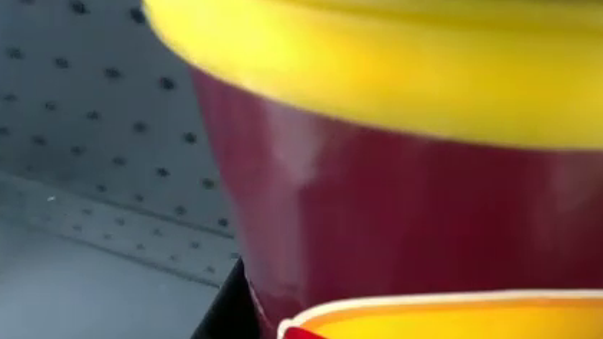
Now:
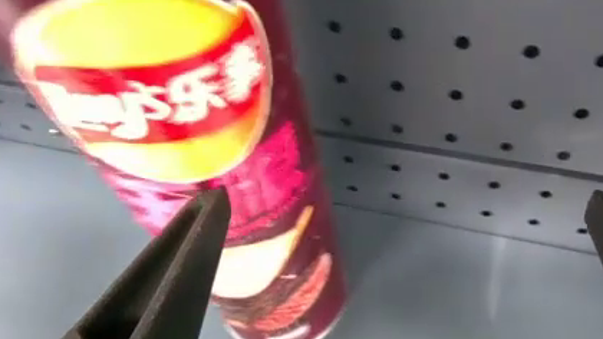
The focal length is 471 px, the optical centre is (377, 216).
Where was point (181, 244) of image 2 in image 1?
on the gripper
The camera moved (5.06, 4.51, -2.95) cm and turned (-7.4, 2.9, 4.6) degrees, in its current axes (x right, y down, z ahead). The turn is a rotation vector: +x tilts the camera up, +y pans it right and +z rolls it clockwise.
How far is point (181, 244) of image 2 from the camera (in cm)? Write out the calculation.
Match in image 1: it moves with the camera, so can't triangulate
Depth by eye ≈ 9.8 cm
